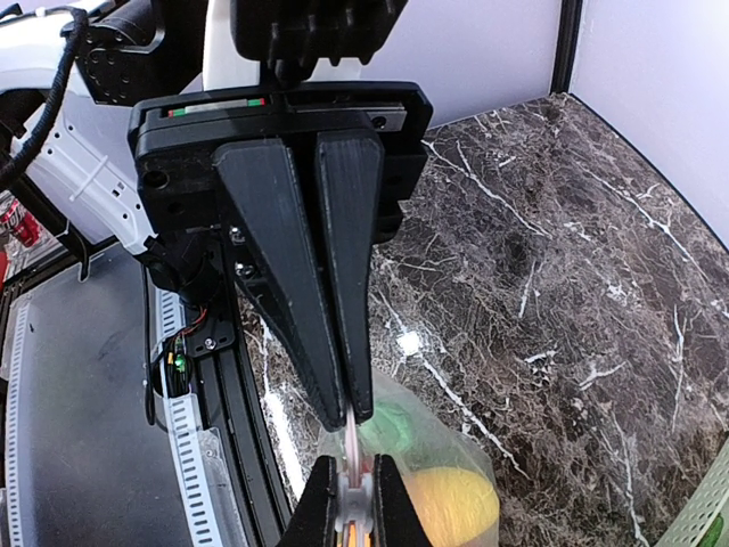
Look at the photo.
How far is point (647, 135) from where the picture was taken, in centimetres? 52.5
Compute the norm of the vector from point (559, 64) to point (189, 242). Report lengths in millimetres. 752
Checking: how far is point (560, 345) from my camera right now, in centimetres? 40.2
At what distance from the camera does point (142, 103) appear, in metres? 0.102
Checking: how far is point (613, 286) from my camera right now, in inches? 16.8
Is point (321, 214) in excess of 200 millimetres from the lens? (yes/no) No.
